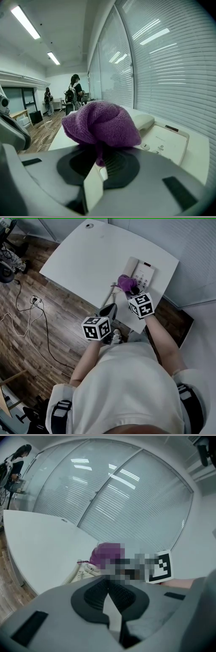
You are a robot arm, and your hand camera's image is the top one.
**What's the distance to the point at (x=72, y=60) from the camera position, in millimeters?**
3285 mm

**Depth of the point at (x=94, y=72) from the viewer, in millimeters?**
1996 mm

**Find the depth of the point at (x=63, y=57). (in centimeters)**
268.9 cm

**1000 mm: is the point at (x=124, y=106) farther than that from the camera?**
no

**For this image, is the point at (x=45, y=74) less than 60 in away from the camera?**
no

